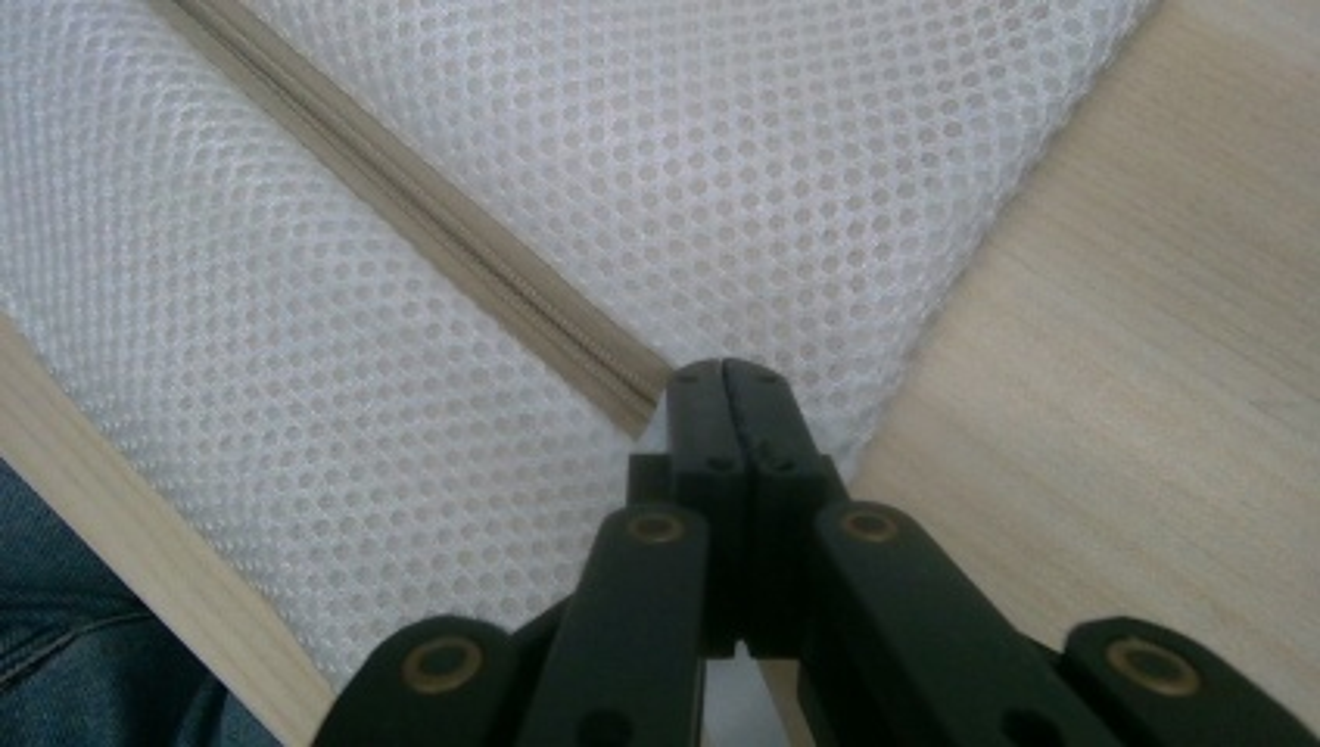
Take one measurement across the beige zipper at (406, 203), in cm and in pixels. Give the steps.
Physical span ≈ 1.2 cm
Edges: (391, 222), (434, 173)
Apparent span = √((434 - 391)² + (222 - 173)²) = 65 px
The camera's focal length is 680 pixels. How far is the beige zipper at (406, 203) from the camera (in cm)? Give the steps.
Distance from the camera = focal length × physical span / apparent span = 680 × 1.2 / 65 = 12.6 cm
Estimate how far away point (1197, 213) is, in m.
0.10
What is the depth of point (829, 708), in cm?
6.5
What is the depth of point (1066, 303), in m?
0.11
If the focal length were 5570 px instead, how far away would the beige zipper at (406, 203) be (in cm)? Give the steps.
Distance from the camera = focal length × physical span / apparent span = 5570 × 1.2 / 65 = 102.8 cm
